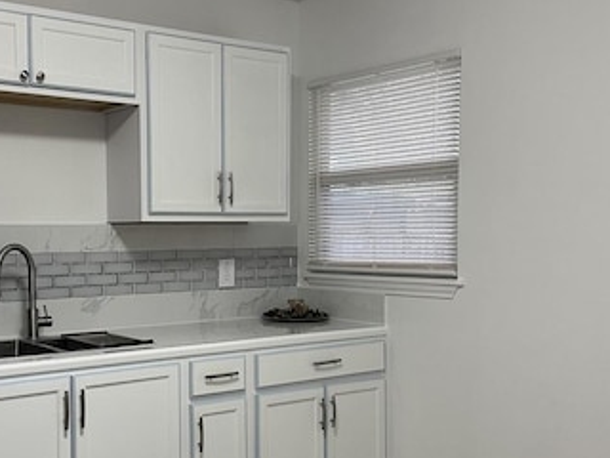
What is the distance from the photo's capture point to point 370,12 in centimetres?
403

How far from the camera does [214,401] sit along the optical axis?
329 cm

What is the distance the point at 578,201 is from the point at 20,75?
6.66 feet

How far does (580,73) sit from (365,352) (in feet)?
4.59

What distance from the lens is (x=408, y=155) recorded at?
385cm

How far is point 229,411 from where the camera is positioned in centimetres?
333

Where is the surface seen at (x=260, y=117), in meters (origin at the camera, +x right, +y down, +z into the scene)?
(-0.20, -0.48, 3.85)

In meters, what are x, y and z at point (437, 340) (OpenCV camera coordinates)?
(0.54, 0.47, 3.70)

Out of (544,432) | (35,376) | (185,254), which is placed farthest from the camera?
(185,254)

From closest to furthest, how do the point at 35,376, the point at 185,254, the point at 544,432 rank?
the point at 35,376
the point at 544,432
the point at 185,254

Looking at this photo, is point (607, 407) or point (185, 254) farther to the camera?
point (185, 254)

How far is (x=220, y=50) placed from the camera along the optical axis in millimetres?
3701

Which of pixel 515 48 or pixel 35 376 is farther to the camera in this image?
pixel 515 48

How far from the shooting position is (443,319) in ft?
12.1

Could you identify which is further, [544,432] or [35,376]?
[544,432]

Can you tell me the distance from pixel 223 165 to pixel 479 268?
1.12 meters

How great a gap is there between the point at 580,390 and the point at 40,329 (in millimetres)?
2038

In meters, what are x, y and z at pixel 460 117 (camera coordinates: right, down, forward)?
(0.61, -0.44, 3.65)

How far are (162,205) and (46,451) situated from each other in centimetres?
112

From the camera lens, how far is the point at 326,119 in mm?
4267

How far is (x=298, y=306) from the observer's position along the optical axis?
403cm

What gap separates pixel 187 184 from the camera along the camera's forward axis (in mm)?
3588

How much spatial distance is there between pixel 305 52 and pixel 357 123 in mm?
526
